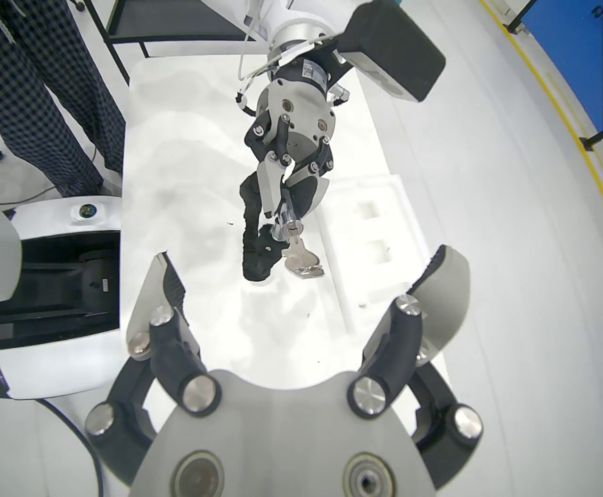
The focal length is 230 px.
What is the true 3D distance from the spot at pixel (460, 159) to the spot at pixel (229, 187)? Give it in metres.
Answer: Best guess: 1.540 metres.
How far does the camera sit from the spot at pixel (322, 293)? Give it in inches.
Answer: Roughly 17.9 inches.
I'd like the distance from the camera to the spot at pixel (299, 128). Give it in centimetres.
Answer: Maybe 20.3 centimetres.
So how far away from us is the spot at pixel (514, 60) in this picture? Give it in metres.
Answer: Maybe 1.798 metres.
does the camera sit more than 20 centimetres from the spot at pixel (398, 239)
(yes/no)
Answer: yes
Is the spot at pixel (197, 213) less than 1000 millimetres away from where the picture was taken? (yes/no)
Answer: yes
